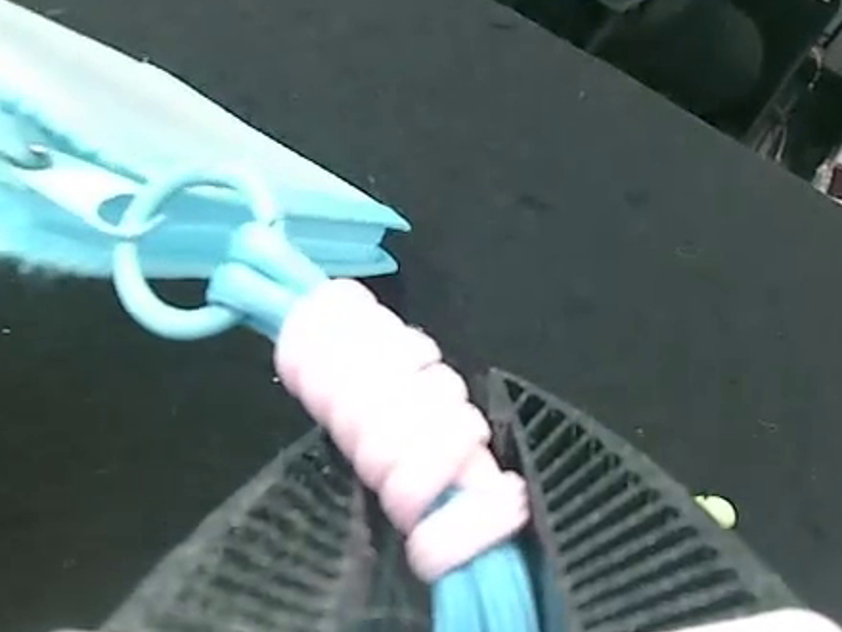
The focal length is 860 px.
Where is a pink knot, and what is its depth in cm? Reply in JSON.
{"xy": [372, 376], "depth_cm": 10.7}
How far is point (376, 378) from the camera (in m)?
0.107
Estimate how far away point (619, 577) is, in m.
0.088
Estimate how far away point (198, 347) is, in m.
0.269
